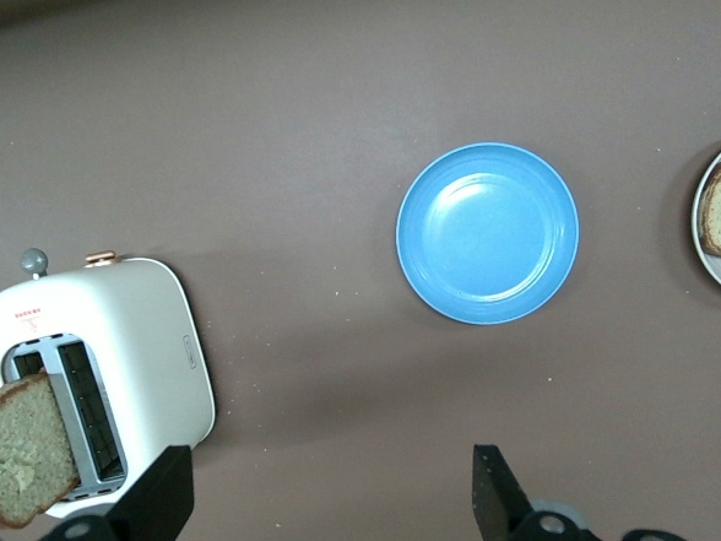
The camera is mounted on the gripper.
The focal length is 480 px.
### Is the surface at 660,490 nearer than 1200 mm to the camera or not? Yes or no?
Yes

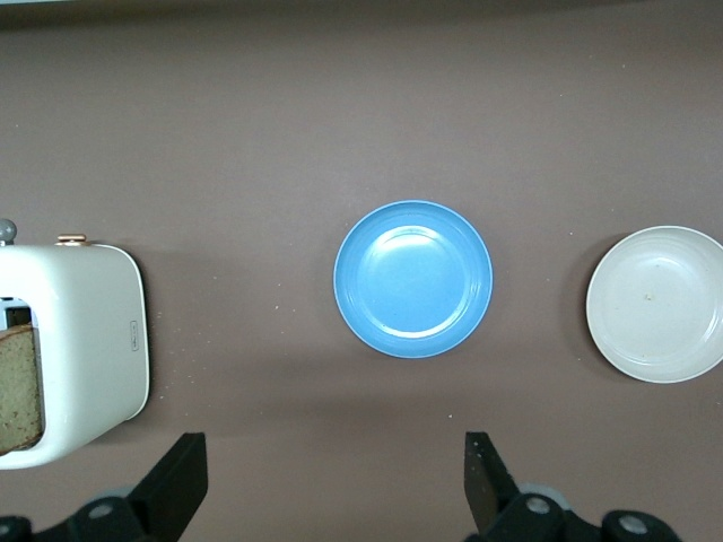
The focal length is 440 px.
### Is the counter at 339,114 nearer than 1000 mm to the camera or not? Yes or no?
Yes

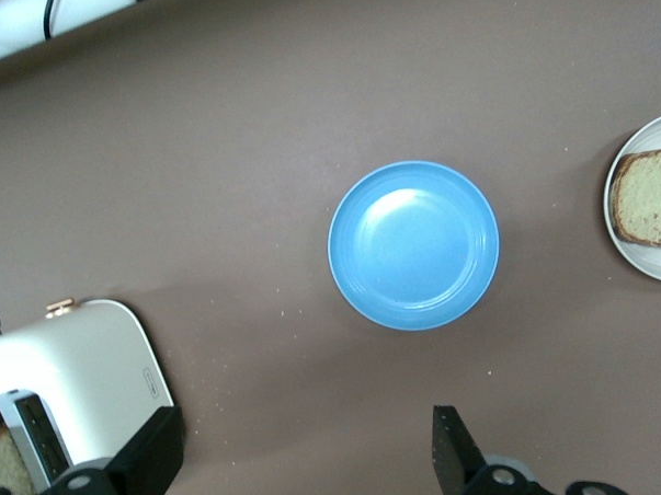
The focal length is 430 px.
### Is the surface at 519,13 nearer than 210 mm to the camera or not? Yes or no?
No

